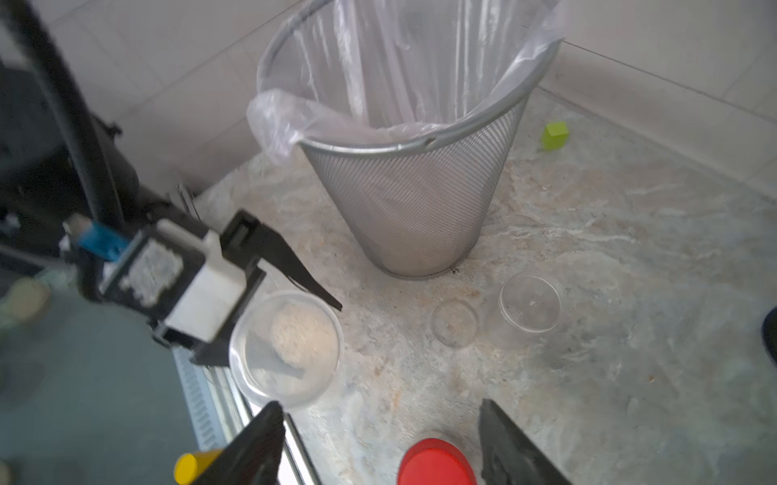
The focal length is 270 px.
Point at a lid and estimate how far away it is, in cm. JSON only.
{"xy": [435, 463], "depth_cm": 23.6}
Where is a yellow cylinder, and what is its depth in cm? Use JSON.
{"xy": [192, 463], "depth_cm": 34.0}
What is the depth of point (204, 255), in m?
0.130
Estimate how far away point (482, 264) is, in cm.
43.6
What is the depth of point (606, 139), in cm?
48.0
